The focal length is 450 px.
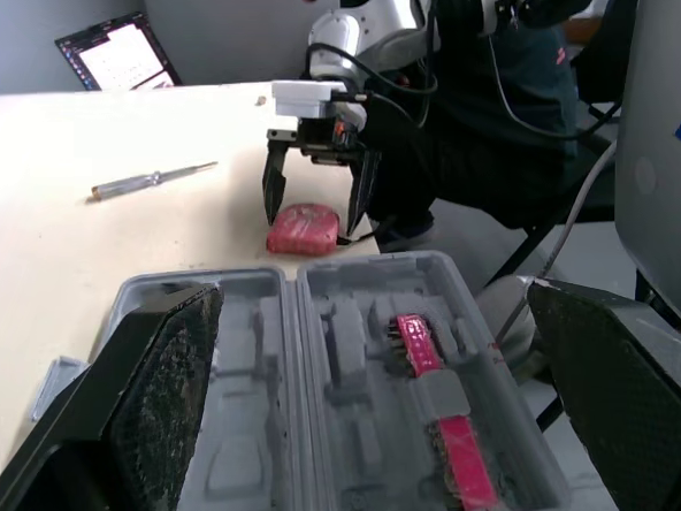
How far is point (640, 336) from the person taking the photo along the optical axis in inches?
2.72

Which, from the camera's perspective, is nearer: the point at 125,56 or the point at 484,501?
the point at 484,501

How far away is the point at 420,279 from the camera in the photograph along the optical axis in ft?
1.136

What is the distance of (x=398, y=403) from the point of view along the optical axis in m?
0.262

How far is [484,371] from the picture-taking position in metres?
0.272

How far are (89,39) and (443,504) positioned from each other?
0.994 m

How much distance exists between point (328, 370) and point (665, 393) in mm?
226

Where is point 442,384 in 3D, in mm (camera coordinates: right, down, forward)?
(58, 74, 260)

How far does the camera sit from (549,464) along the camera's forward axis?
226 millimetres

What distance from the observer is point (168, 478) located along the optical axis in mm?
70

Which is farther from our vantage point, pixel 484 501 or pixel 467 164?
pixel 467 164

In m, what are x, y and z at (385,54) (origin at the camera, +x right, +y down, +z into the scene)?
(0.039, -0.173, 0.391)

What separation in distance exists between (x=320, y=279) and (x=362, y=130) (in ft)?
0.433

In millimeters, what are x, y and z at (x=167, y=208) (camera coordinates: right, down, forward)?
(-168, -45, 440)

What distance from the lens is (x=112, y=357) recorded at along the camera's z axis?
66 millimetres

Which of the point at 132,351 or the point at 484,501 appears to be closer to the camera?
the point at 132,351

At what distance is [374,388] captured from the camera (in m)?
0.270

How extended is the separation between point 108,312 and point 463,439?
0.853 feet

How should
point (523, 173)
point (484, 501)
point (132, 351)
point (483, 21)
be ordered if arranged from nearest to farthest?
point (132, 351) < point (484, 501) < point (483, 21) < point (523, 173)

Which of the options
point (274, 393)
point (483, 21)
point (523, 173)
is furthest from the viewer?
point (523, 173)

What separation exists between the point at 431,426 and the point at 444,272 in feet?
0.408

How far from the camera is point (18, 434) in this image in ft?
0.861
